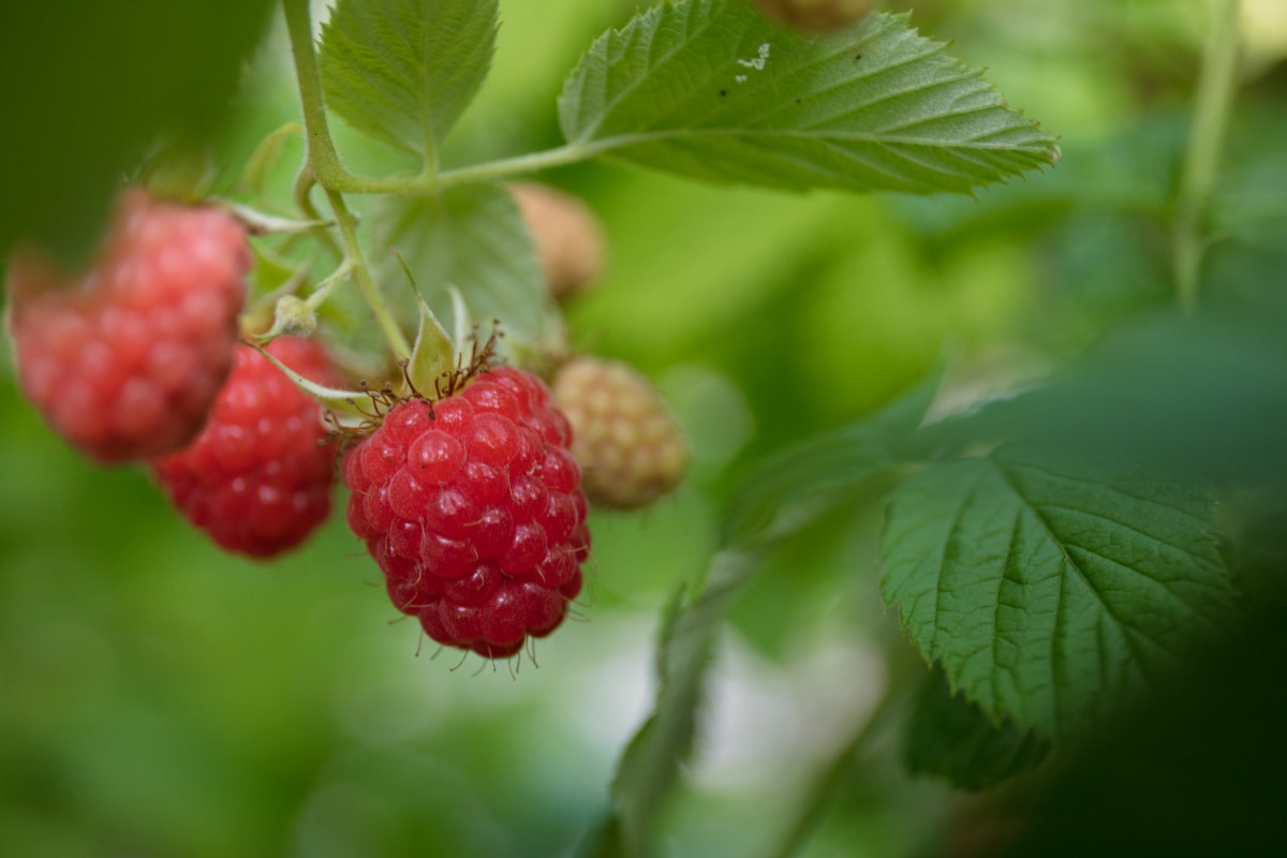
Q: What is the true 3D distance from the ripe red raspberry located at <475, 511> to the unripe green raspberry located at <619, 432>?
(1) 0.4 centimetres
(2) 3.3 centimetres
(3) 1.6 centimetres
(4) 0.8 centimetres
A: 2
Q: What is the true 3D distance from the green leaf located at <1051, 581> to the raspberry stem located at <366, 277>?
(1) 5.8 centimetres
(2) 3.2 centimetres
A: 1
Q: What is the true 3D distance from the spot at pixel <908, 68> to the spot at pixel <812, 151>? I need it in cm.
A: 1.1 centimetres.
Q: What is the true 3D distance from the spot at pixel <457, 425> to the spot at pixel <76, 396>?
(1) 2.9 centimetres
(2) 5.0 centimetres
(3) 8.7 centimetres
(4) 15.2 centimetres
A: 1
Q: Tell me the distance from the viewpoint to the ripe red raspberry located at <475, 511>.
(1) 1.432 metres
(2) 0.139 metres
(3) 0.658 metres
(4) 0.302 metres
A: 2
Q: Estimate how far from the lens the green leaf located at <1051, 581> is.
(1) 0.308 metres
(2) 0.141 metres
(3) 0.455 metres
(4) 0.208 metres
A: 2
